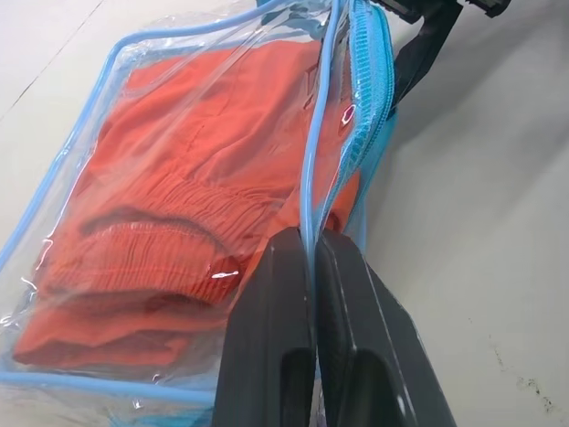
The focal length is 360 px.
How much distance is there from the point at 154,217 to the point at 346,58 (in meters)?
0.088

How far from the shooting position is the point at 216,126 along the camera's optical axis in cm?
16.5

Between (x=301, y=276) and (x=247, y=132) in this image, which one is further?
(x=247, y=132)

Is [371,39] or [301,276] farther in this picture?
[371,39]

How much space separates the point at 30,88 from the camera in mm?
378

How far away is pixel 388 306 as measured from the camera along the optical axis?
0.066 m

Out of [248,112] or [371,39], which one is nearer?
[371,39]

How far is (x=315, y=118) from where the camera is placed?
0.365ft

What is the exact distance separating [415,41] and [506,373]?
0.167m

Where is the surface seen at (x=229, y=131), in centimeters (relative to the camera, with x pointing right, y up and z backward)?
(-2.4, 3.6, -16.0)

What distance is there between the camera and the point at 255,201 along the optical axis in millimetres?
124

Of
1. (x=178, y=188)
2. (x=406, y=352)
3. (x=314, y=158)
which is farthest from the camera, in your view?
(x=178, y=188)

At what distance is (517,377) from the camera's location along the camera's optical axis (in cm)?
15.2

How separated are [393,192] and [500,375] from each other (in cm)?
10.4

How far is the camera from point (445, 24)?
189 millimetres

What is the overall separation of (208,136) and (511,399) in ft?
0.563

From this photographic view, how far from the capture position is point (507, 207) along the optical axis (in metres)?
0.193

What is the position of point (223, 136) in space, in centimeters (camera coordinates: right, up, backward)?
(-2.7, 3.4, -15.8)

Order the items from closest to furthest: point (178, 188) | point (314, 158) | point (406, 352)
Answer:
1. point (406, 352)
2. point (314, 158)
3. point (178, 188)

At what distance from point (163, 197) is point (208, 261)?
3.8 cm

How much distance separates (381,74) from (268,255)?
0.068m

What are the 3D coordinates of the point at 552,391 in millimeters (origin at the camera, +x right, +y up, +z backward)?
(111, -74, -147)

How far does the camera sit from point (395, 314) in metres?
0.065
